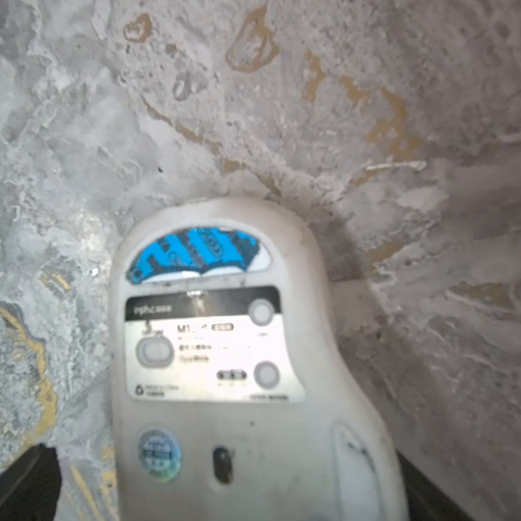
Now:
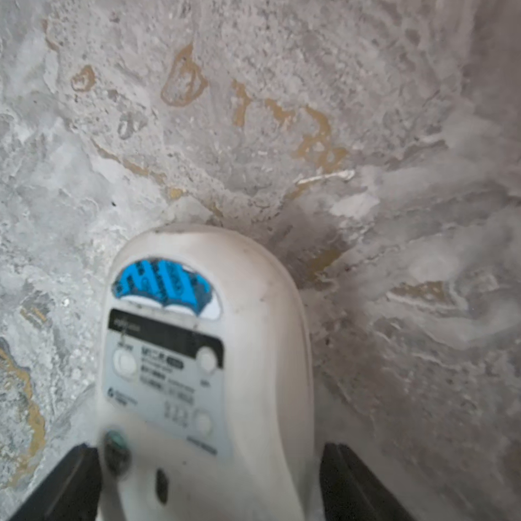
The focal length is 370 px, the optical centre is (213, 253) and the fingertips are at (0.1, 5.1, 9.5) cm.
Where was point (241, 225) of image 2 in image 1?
[300, 207]
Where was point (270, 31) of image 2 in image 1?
[353, 3]
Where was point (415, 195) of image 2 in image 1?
[486, 194]
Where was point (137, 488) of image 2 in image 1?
[193, 479]
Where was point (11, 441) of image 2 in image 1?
[16, 417]
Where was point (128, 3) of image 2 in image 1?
out of view
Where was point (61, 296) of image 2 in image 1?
[89, 264]
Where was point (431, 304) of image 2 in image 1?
[489, 306]
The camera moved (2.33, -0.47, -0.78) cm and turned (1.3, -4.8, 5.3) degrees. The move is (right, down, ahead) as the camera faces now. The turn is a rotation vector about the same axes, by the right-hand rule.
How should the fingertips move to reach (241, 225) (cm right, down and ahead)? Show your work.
In image 1: (300, 207)
Lens distortion: small
With the camera's turn undone = (300, 207) rotated by (-1.3, 4.8, -5.3) degrees = (329, 205)
Shift in x = 329 − 241 = 88 px
Pixels from centre = 329 − 213 = 116 px
Depth = (focal length × move right − pixels from centre × move ahead) ÷ shift = (370 × 2.33 − 116 × (-0.78)) ÷ 88 = (862.1 − (-90.48)) ÷ 88 = 952.58 ÷ 88 = 10.8 cm
Right of the camera = (x − centre x) × depth ÷ focal length = (241 − 213) × 10.8 ÷ 370 = 0.8 cm
Down from the camera = (y − centre y) × depth ÷ focal length = (225 − 253) × 10.8 ÷ 370 = -0.8 cm
From the fingertips = (right, down, depth) − fingertips = (0.8, -0.8, 10.8) − (0.1, 5.1, 9.5) = (0.7, -5.9, 1.3) cm
Would the fingertips close on that exact spot? no
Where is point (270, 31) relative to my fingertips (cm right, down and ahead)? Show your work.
In image 1: (353, 3)
Lens distortion: small
With the camera's turn undone = (353, 3) rotated by (-1.3, 4.8, -5.3) degrees = (363, -6)
Shift in x = 363 − 270 = 93 px
Pixels from centre = 363 − 213 = 150 px
Depth = (focal length × move right − pixels from centre × move ahead) ÷ shift = (370 × 2.33 − 150 × (-0.78)) ÷ 93 = (862.1 − (-117)) ÷ 93 = 979.1 ÷ 93 = 10.5 cm
Right of the camera ≈ 1.6 cm
Down from the camera ≈ -5.9 cm
From the fingertips = (right, down, depth) − fingertips = (1.6, -5.9, 10.5) − (0.1, 5.1, 9.5) = (1.5, -11.0, 1.0) cm
Would the fingertips close on that exact spot? no
